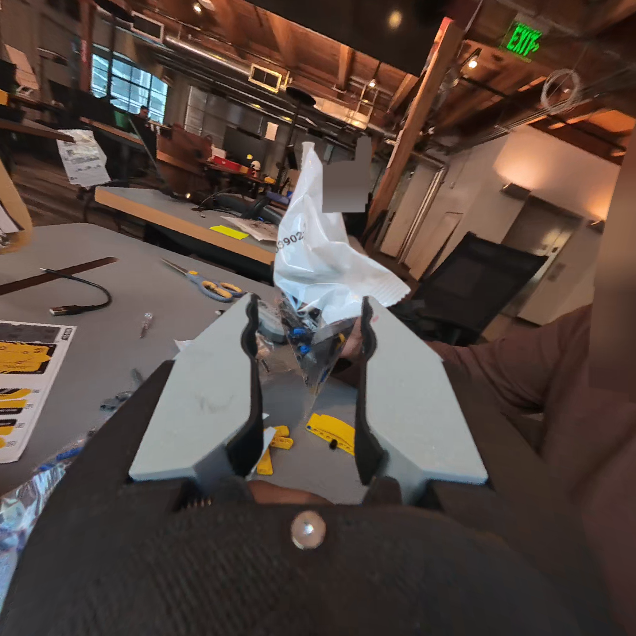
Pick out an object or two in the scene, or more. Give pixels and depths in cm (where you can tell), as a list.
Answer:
- black cable (73, 310)
- sticker sheet (2, 387): 24.4 cm
- grey table (112, 338): 35.2 cm
- plastic bag (313, 263): 16.0 cm

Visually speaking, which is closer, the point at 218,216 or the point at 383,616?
the point at 383,616

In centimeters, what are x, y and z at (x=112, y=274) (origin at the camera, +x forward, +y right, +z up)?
(49.8, -35.4, 7.4)

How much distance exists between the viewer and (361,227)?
336.9 cm

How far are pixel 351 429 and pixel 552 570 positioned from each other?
29.9 centimetres

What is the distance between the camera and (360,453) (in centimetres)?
7.6

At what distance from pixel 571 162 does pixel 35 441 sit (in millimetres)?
7180

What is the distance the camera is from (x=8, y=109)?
144.1 centimetres

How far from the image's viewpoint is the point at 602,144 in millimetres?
5102

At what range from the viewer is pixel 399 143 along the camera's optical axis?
140.83 inches

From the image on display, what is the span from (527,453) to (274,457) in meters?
0.255

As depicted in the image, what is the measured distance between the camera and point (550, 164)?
16.976 feet

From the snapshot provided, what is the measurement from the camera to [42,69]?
15.384ft

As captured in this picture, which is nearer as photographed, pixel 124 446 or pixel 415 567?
pixel 415 567

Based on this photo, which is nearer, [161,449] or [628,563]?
[161,449]

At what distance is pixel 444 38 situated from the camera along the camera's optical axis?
3.187m

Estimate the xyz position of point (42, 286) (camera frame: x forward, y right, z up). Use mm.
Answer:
(394, -379, 43)

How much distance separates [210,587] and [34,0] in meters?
8.330
